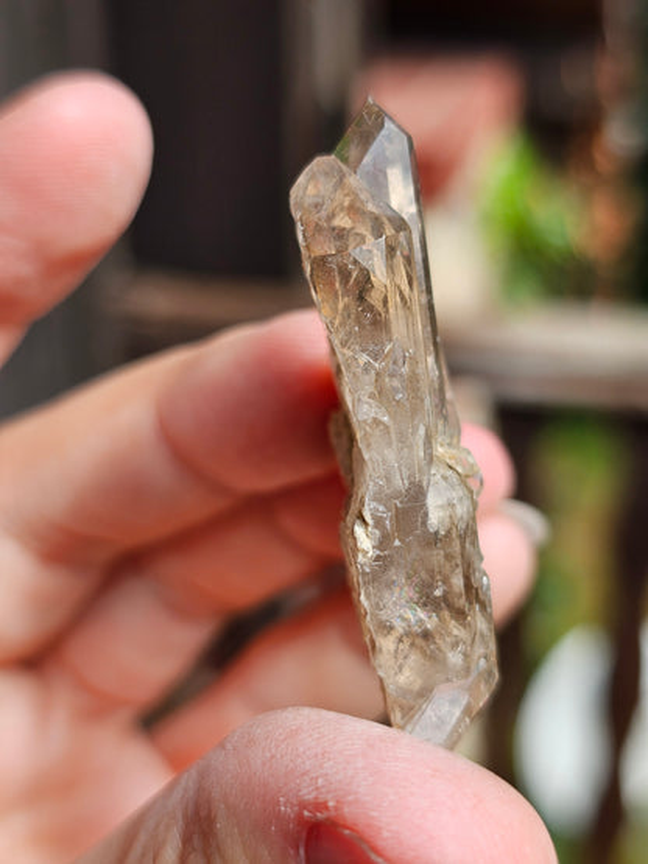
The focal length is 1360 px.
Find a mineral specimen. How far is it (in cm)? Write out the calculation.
Location: (399, 433)
Endpoints: (362, 111), (446, 741)
Span in pixels = √((446 − 362)² + (741 − 111)²) = 636 px
Real span ≈ 5.3 cm
Depth = focal length × real span / span in pixels = 1360 × 5.3 / 636 = 11.3 cm
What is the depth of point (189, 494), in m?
0.141
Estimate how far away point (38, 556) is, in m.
0.142
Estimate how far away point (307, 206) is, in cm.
10.9
